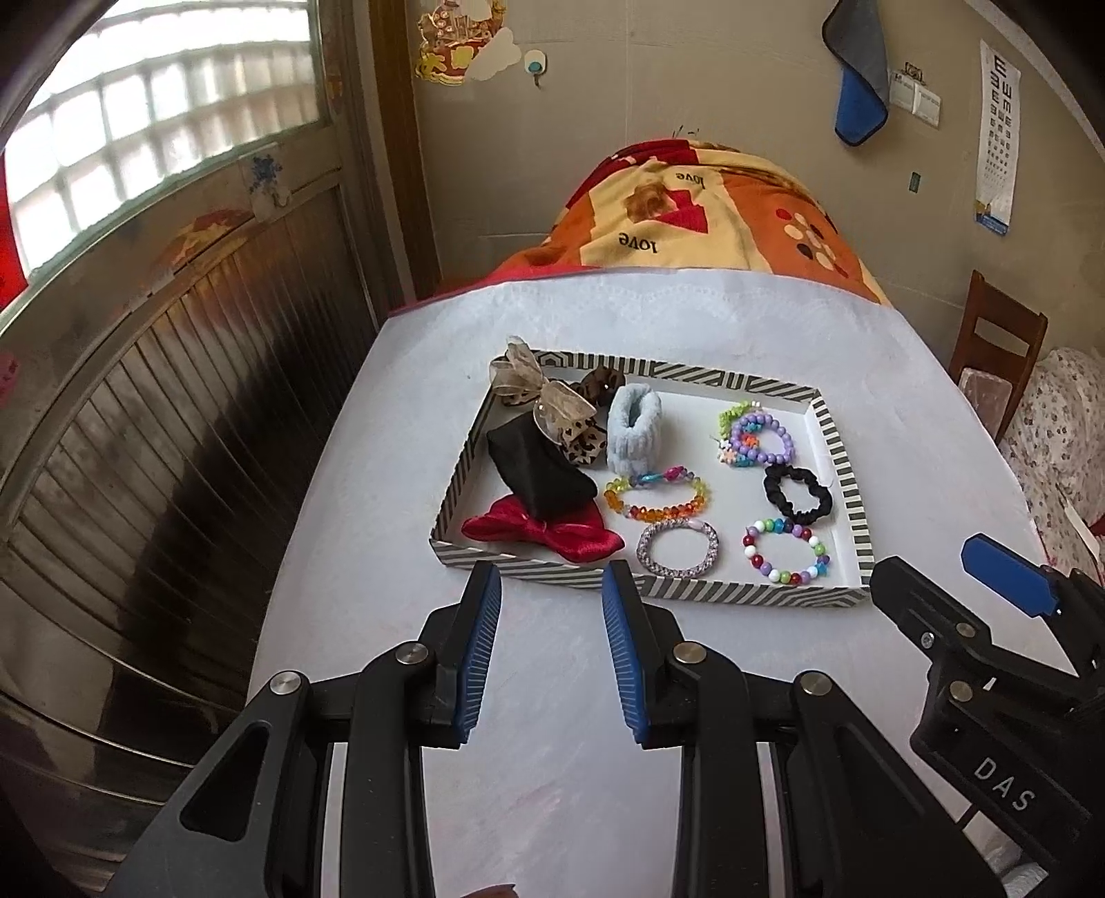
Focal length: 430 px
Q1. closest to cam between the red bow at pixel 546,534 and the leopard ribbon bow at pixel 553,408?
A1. It's the red bow.

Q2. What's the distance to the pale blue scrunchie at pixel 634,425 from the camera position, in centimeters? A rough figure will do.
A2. 35cm or so.

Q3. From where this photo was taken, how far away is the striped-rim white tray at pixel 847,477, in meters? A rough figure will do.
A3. That's 0.31m.

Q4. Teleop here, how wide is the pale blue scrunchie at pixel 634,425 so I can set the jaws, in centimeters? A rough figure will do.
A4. roughly 4cm

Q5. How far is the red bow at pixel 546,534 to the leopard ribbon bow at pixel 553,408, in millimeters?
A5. That's roughly 107mm.

